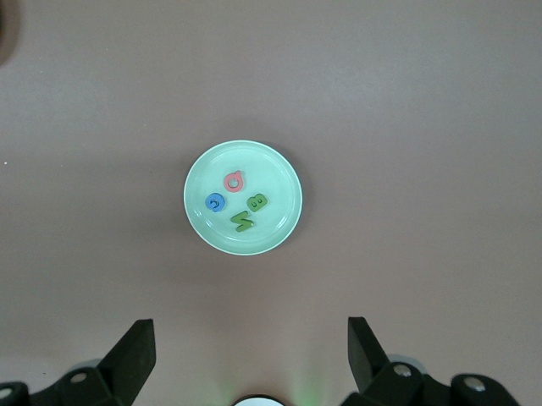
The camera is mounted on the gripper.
[request] how much do we shift the wrist sideways to center the fingers on the green plate at <276, 177>
(Unit: cm) Answer in a sentence.
[reply] The TCP must translate sideways to align with the green plate at <276, 177>, by 2.1cm to the right.
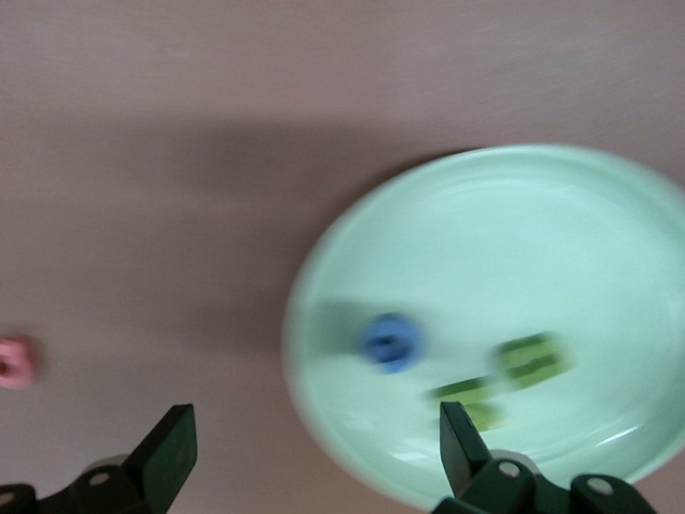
[request] how much do we shift the wrist sideways to center the fingers on the blue letter at <392, 342>
(Unit: cm) Answer in a sentence.
[reply] The TCP must translate sideways to align with the blue letter at <392, 342>, by 3.6cm to the right.
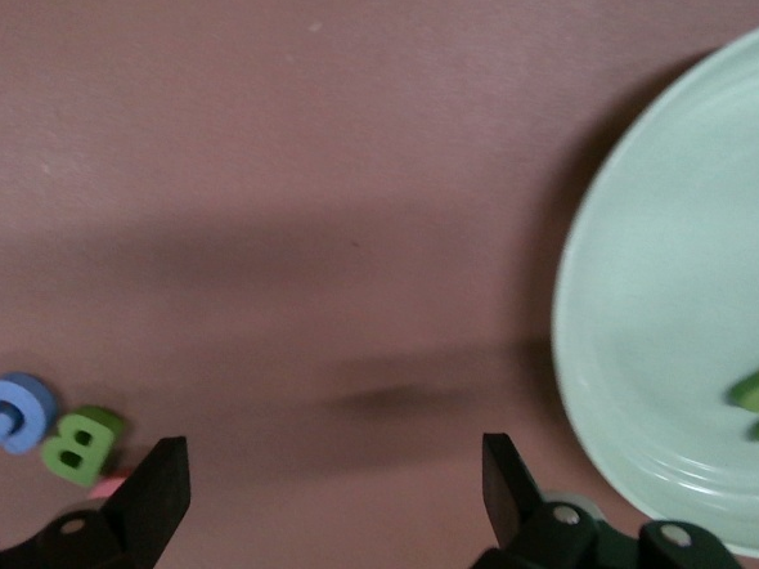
[request] how much do we shift the wrist sideways to center the fingers on the green plate at <649, 337>
(Unit: cm) Answer in a sentence.
[reply] The TCP must translate sideways to align with the green plate at <649, 337>, by 12.1cm to the right.
